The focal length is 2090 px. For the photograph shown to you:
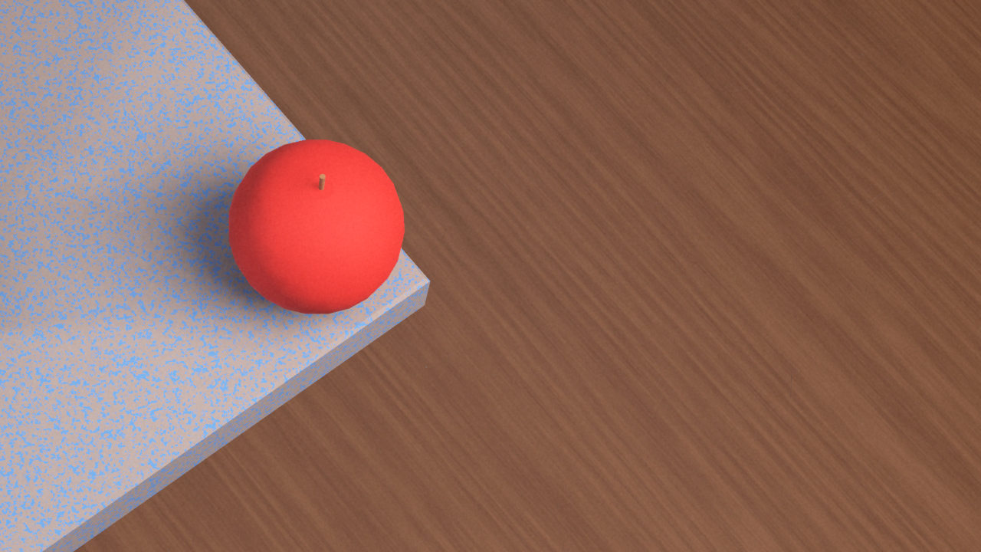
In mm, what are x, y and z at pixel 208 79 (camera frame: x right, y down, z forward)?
(-135, -94, 1001)

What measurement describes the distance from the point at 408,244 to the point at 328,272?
1147mm

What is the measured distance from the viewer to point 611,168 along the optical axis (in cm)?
211.6

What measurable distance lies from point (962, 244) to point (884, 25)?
0.873ft

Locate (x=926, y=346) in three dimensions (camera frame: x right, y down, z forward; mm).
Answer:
(433, 70, 2073)

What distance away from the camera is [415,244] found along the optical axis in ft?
6.719

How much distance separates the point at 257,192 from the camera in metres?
0.906

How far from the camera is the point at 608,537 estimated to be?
1.939m

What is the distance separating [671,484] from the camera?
1.971 meters

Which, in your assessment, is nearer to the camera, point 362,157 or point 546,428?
point 362,157

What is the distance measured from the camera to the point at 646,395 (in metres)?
2.009

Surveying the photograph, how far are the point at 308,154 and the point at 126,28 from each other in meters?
0.151

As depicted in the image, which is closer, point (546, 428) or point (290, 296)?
point (290, 296)

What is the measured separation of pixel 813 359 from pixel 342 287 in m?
1.206

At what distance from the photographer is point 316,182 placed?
90.2 cm

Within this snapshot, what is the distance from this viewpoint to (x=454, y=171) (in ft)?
6.859

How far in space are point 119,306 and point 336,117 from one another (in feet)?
3.841

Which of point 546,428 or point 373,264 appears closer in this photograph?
point 373,264

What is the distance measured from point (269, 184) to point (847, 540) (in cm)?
118.4

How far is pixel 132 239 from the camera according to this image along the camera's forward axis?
0.958 meters

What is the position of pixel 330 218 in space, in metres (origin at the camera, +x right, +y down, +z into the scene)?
(-0.069, -0.025, 0.897)
